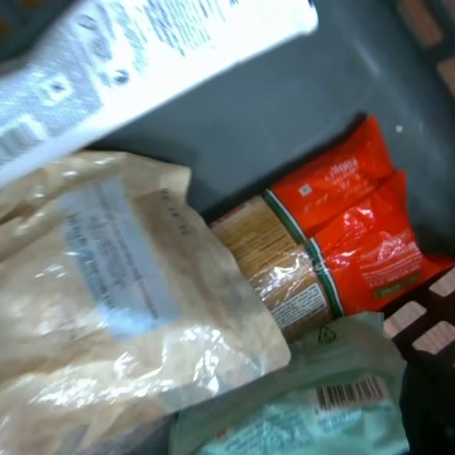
| gripper lateral delta to the white printed packet at pixel (86, 290) | 4.3 cm to the left. |
